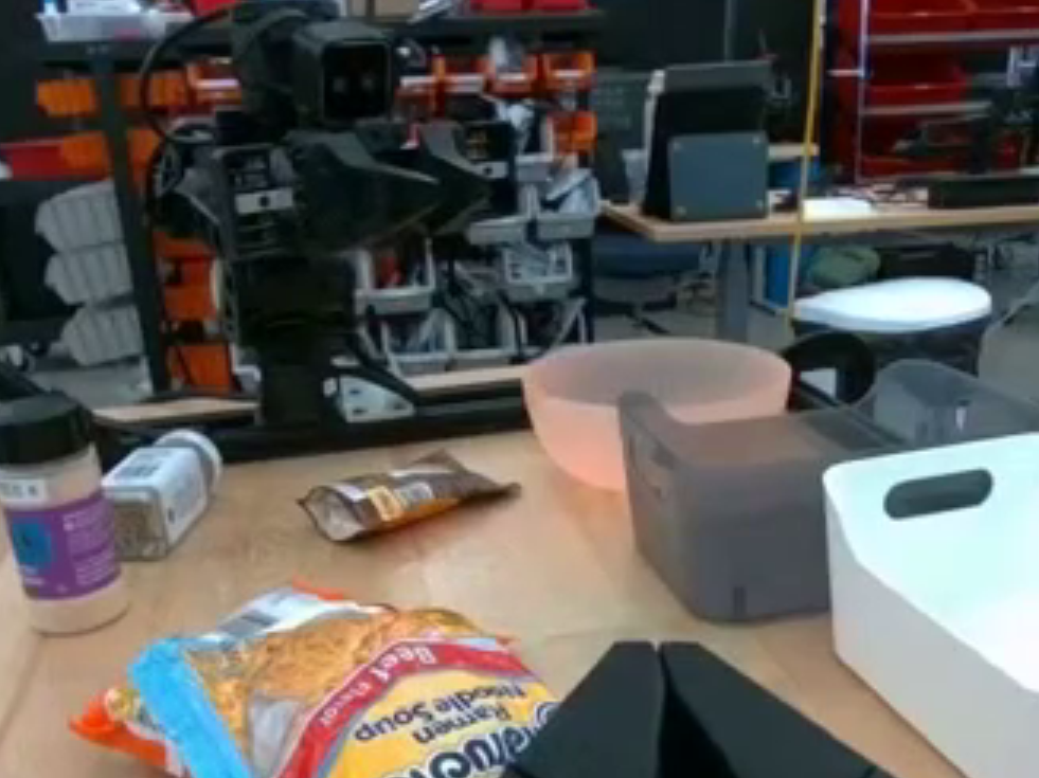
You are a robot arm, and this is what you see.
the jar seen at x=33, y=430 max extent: 11.5 centimetres
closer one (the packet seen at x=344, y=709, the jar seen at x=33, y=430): The packet
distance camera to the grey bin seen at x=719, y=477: 46.5 centimetres
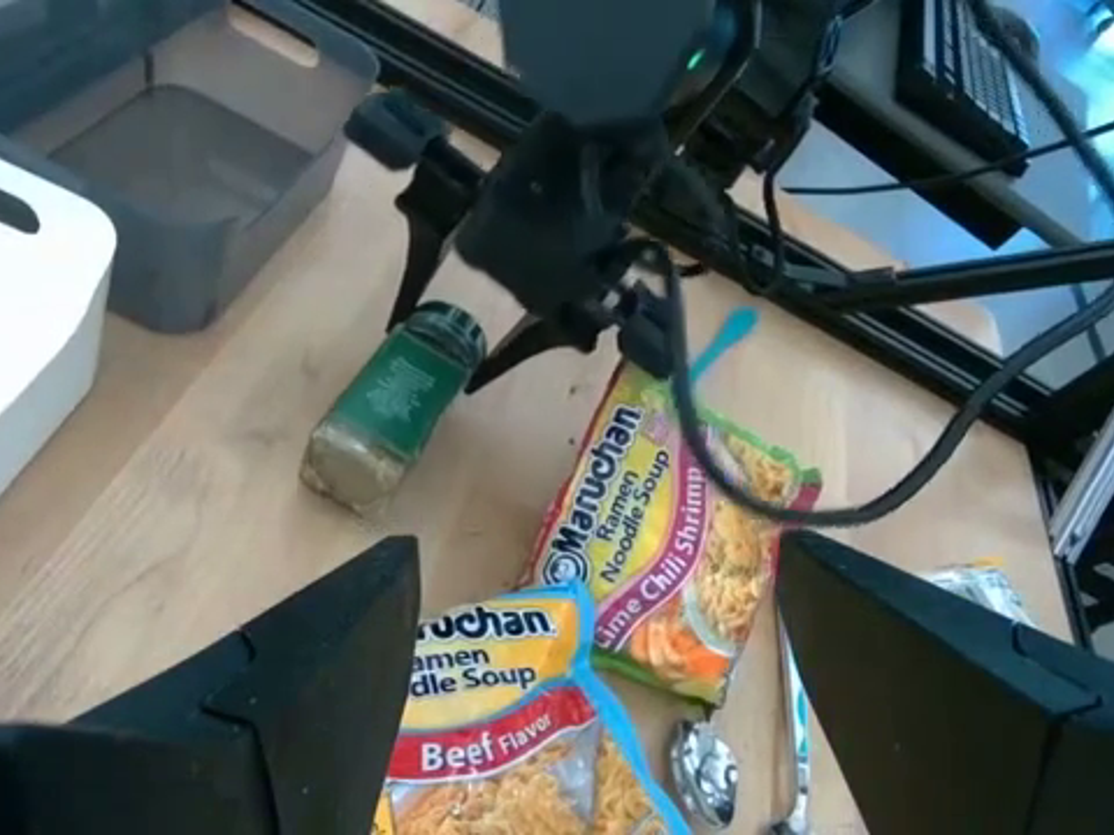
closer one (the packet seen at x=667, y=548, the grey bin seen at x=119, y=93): The packet
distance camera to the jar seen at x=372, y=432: 32.5 centimetres
